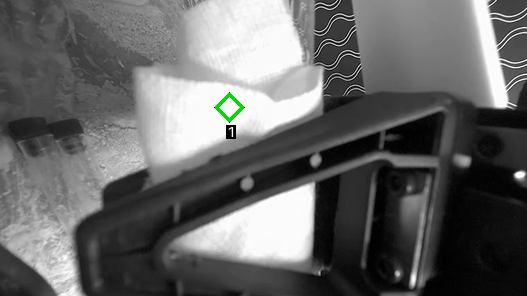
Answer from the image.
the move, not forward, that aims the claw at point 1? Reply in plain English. That's 1.6 centimetres to the left and 7.2 centimetres up.
